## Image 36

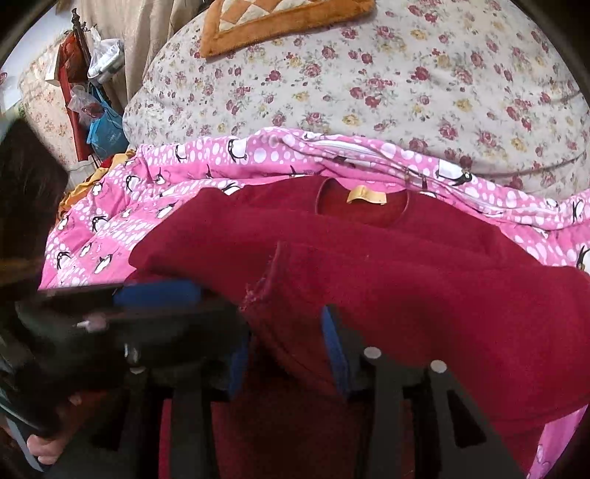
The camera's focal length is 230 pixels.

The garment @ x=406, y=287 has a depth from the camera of 0.129 m.
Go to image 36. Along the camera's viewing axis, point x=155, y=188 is 0.468 m out.
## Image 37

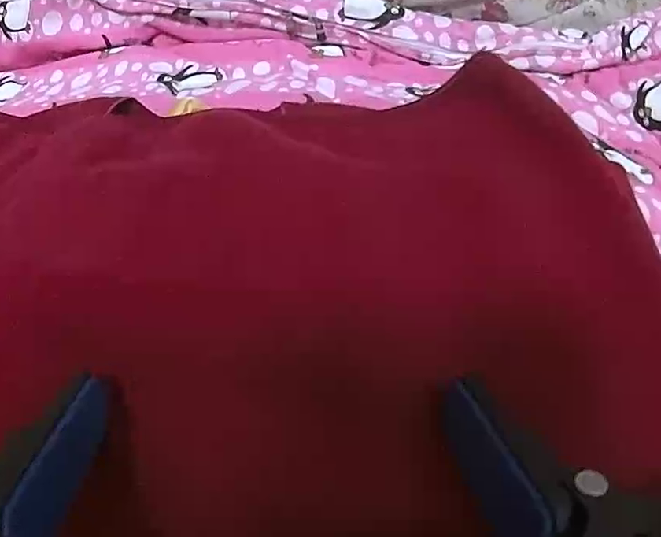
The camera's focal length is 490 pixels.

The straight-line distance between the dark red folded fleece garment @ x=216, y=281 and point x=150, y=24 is 0.314 m.
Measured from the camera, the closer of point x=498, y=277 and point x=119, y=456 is point x=119, y=456.
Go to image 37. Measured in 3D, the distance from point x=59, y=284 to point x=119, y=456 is 0.059 m.
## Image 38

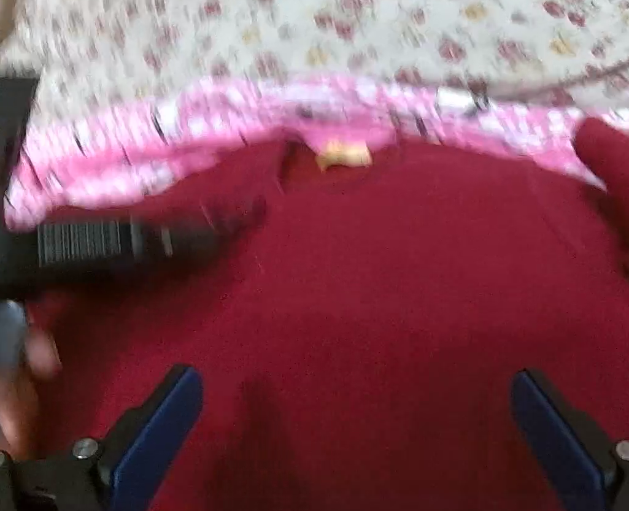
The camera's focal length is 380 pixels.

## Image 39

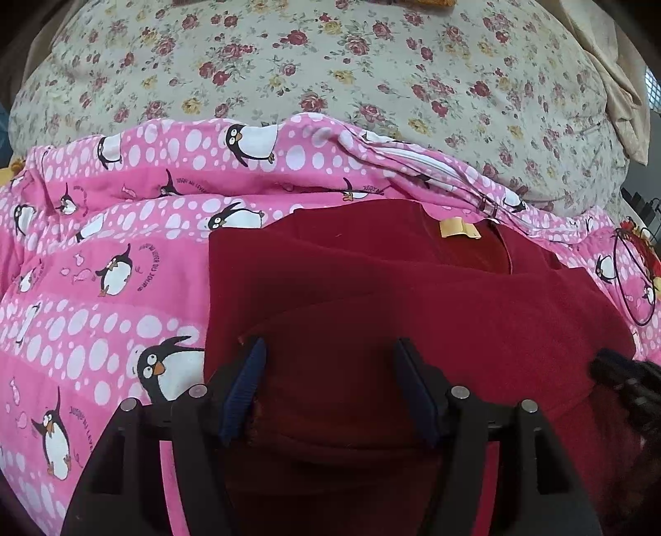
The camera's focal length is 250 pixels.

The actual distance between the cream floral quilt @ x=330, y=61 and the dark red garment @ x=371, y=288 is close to 0.266 m.
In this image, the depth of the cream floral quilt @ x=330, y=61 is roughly 0.214 m.
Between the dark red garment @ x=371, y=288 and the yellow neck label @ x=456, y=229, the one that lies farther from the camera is the yellow neck label.
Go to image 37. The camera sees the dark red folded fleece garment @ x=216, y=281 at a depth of 0.132 m.
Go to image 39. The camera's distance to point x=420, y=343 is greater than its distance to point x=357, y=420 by 0.026 m.
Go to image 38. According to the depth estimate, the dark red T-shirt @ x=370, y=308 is 0.168 m from the camera.
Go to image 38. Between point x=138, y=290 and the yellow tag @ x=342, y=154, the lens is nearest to point x=138, y=290.
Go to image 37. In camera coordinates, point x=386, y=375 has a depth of 0.115 m.
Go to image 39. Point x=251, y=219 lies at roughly 0.213 m from the camera.
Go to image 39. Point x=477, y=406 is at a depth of 0.062 m.
